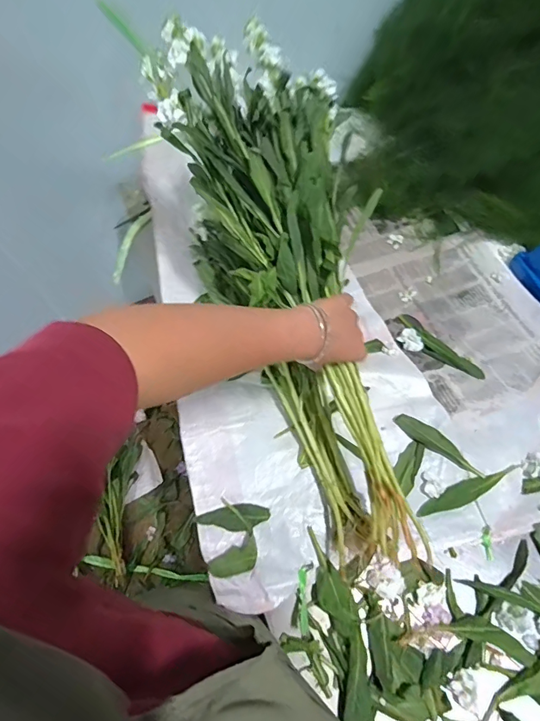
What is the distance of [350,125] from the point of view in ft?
3.407

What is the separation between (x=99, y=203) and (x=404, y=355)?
3.325 ft

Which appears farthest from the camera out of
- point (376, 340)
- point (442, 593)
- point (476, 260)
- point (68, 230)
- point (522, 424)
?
point (68, 230)

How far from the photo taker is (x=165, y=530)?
1362 millimetres

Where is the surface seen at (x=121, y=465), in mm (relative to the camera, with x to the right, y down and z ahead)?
(-484, 344, 1418)

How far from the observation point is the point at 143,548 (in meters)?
1.337

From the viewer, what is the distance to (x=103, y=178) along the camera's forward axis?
47.73 inches

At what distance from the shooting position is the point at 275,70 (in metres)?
0.553

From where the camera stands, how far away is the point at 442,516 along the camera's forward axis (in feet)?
1.996

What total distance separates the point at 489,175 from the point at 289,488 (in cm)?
70.6

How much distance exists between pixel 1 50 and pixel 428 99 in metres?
0.816

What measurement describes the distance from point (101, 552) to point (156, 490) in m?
0.240

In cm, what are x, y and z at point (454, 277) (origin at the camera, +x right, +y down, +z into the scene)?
(35.5, -15.9, 83.3)

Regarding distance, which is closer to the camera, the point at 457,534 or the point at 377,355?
the point at 457,534

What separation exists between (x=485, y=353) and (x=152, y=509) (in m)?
1.108

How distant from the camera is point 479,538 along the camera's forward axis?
23.78 inches

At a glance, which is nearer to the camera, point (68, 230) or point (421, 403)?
point (421, 403)

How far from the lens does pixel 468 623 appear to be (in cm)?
54.3

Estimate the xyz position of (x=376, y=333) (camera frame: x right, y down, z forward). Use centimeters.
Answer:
(19.1, -4.8, 77.4)

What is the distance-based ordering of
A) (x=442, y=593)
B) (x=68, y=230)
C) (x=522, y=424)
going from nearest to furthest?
(x=442, y=593) < (x=522, y=424) < (x=68, y=230)

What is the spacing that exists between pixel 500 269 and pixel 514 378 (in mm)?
237

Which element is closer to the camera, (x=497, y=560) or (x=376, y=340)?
(x=497, y=560)

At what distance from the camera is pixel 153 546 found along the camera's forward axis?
1.341 metres
